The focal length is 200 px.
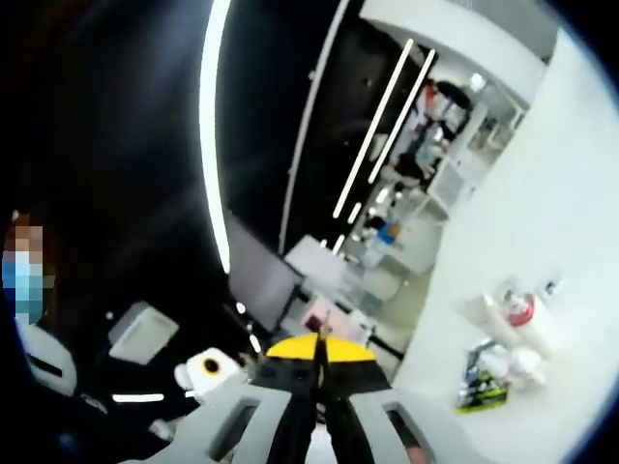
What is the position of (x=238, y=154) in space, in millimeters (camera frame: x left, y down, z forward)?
(1041, -1102, 2241)

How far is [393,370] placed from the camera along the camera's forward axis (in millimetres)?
1729

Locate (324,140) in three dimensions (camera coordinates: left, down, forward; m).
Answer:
(-0.044, -1.808, 3.330)

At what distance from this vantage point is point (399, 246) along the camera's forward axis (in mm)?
2777

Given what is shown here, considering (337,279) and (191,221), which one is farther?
(337,279)

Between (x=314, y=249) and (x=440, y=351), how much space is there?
449.2 cm

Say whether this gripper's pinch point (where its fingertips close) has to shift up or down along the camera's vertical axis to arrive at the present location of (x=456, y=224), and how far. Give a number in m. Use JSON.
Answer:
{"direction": "up", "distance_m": 0.145}

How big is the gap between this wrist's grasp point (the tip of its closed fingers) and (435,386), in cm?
42.5

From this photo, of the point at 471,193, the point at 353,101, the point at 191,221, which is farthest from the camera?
the point at 353,101

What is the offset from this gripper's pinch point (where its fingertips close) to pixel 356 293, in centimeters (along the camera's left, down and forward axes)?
(-71.5, 102.0, 408.6)

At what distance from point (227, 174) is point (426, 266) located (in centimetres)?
299.8

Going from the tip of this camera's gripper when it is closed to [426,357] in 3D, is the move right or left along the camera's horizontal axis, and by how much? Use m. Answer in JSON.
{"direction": "right", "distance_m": 0.284}

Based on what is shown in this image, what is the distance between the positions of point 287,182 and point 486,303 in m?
3.588

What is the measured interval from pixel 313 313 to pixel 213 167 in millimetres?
1597

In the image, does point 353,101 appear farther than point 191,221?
Yes

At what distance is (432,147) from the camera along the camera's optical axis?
3413 mm

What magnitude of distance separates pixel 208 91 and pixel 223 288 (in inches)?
125.44

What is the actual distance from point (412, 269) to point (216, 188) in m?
2.802

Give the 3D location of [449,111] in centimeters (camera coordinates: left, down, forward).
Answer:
(-245.5, -253.1, 279.8)

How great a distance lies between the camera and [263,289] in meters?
0.799

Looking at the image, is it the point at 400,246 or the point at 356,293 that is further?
the point at 356,293

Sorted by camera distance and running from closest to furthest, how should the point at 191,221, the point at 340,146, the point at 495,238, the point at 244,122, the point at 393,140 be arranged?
1. the point at 495,238
2. the point at 244,122
3. the point at 191,221
4. the point at 340,146
5. the point at 393,140

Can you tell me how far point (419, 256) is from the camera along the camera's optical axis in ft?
8.848

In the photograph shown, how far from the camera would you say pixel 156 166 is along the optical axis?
140.6 centimetres

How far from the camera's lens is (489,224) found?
534 millimetres

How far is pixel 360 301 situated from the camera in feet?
13.613

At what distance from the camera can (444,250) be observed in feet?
2.826
